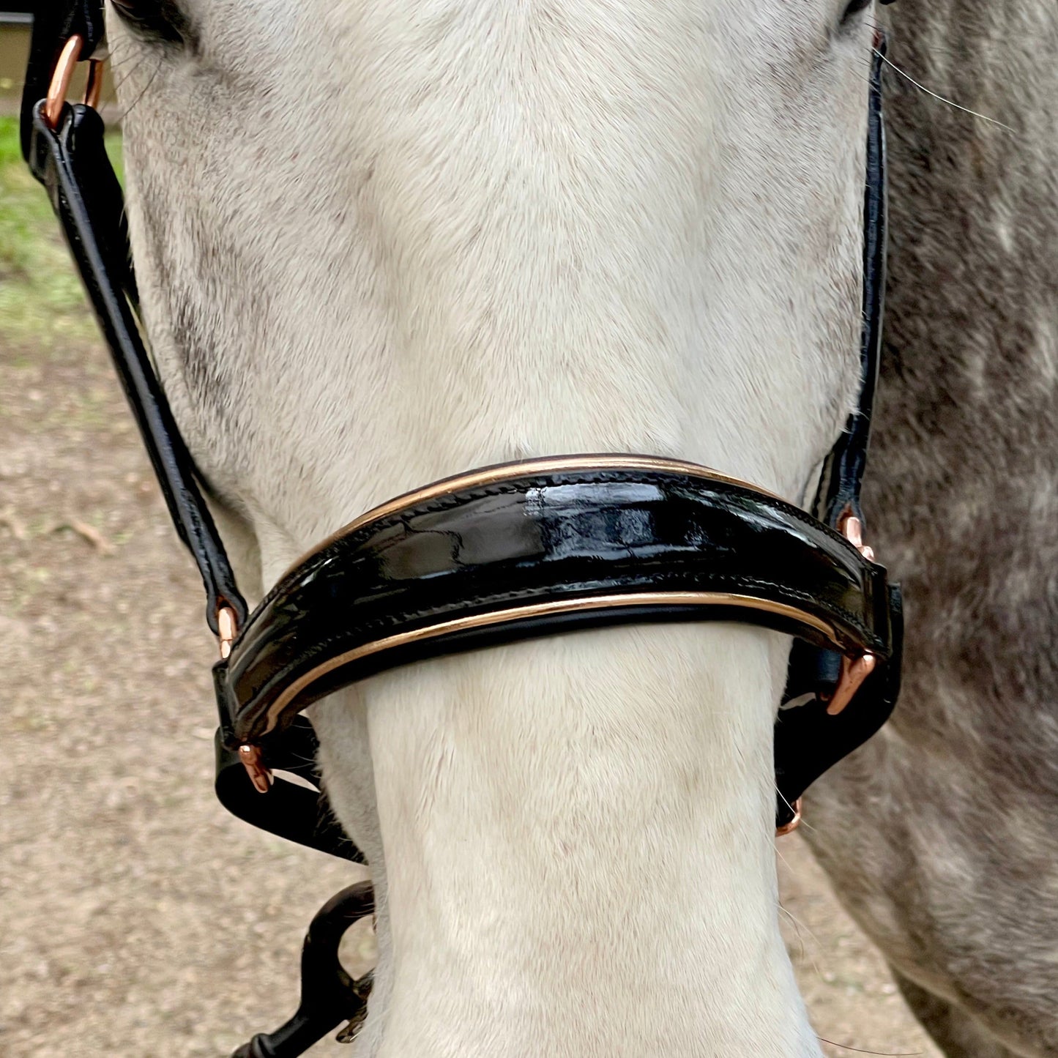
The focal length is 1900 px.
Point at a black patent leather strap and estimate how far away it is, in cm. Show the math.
Pixel: (546, 579)
Opposite edges: (250, 621), (853, 547)
Span in pixels = √((853 − 250)² + (621 − 547)²) = 608 px
Actual span ≈ 18.0 cm
Distance = focal length × actual span ÷ span in pixels = 1900 × 18.0 ÷ 608 = 56.2 cm
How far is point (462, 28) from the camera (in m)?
0.564
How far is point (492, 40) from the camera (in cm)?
56.2
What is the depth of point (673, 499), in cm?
55.4
